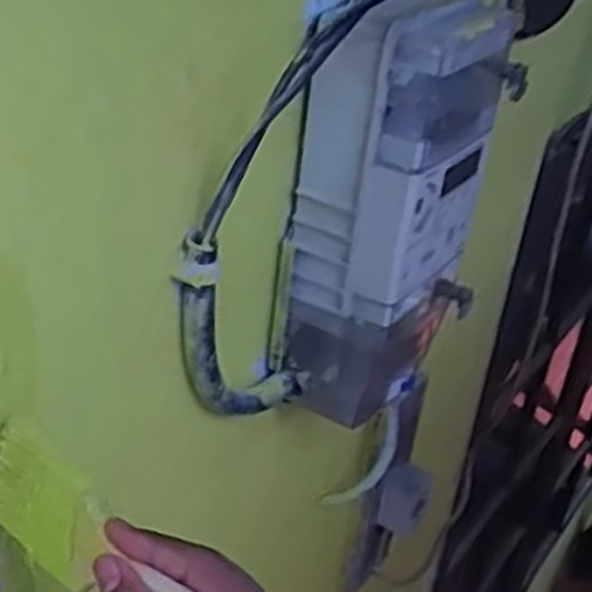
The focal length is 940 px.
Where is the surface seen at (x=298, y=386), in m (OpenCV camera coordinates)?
(0.002, 0.070, 0.718)

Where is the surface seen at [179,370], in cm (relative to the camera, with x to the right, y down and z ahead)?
(-7.6, 4.8, 60.1)

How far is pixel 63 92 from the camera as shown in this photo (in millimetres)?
448

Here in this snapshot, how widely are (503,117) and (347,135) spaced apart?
26.35 inches

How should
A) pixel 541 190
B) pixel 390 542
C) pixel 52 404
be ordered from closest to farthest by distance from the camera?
pixel 52 404, pixel 390 542, pixel 541 190

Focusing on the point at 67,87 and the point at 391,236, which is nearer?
the point at 67,87

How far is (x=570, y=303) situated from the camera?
6.446ft

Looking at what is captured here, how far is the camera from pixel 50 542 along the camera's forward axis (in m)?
0.441

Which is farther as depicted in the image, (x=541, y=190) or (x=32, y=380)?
(x=541, y=190)

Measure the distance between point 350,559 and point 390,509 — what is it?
0.083 m

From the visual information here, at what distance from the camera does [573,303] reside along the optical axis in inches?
79.06

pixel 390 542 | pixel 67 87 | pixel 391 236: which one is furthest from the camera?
pixel 390 542

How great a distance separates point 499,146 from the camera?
124.8cm

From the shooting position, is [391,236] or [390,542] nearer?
[391,236]

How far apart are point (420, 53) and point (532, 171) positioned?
720 mm

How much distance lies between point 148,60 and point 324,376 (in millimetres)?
289

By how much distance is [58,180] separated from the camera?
0.463 meters

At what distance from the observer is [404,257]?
641mm

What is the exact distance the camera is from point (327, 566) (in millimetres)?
1079

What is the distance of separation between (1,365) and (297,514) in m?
0.520

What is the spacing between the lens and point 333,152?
0.629 meters

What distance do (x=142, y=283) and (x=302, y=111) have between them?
6.60 inches

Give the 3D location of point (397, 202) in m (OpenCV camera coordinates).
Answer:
(0.066, -0.060, 0.618)
